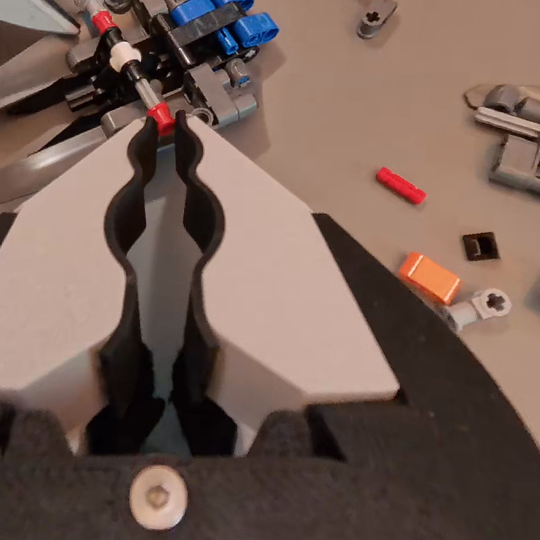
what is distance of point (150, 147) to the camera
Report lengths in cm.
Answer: 11.8
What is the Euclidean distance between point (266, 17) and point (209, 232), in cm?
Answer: 10.1
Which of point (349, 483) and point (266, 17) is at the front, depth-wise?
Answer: point (349, 483)
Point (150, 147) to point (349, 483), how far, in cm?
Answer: 8.8
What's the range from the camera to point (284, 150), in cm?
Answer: 16.6
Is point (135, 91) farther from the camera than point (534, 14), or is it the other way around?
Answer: point (534, 14)
